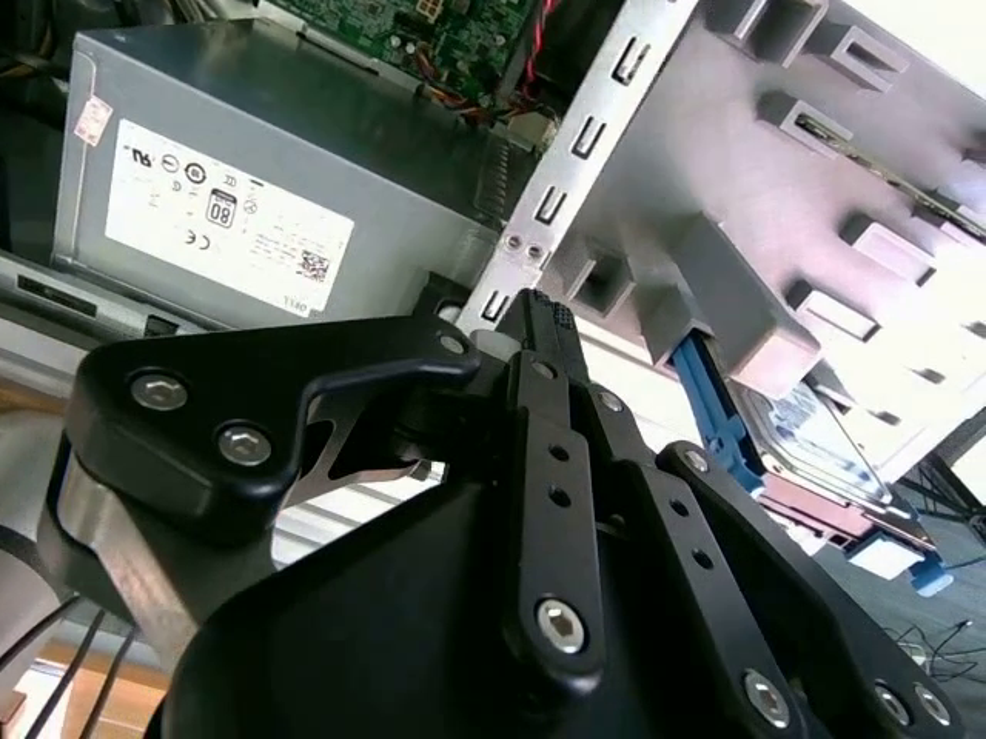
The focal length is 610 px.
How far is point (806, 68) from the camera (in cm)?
30.5
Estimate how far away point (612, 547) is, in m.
0.09
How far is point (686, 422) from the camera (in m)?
0.43
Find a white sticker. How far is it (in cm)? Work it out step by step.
Pixel: (187, 208)
Edge pixels: (113, 176), (334, 275)
Size in pixels = √((334 - 113)² + (275 - 176)²) = 242 px
True size ≈ 7.7 cm
Distance from the camera = focal length × true size / size in pixels = 610 × 7.7 / 242 = 19.4 cm
